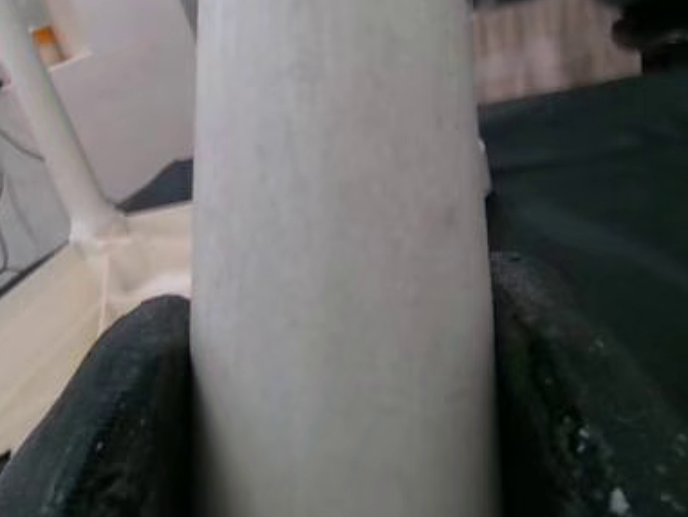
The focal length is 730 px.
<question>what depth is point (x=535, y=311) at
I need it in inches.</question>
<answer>Roughly 3.0 inches</answer>
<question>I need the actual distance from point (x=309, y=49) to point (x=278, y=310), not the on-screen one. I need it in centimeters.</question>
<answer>Roughly 2.6 centimeters</answer>
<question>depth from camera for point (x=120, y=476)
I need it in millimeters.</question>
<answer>Roughly 61 millimeters</answer>
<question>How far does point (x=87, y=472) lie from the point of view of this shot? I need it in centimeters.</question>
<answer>Roughly 6.0 centimeters</answer>
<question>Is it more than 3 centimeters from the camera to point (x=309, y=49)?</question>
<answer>Yes</answer>
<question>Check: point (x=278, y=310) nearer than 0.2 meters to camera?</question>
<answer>Yes</answer>
